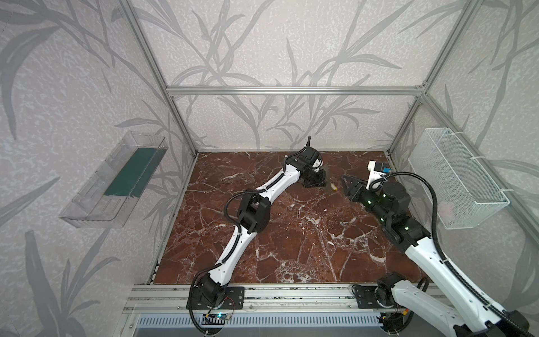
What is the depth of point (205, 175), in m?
1.121
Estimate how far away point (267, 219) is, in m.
0.665
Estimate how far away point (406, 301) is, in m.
0.599
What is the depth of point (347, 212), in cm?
98.7
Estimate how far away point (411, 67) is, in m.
0.908
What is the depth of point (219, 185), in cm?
108.1
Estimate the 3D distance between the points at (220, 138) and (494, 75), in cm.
119.1
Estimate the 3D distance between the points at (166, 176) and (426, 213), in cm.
126.9
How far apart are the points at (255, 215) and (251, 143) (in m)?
0.677
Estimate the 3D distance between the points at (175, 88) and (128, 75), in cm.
20.6
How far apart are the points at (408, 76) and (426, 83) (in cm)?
8.3
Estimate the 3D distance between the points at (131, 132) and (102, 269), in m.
0.464
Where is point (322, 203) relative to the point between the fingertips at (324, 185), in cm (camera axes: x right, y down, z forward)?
-0.5, 9.4, 3.6
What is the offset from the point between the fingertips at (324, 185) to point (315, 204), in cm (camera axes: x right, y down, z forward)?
-3.8, 9.7, 3.7
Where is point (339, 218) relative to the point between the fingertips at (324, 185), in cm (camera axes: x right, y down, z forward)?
6.8, 15.6, -1.3
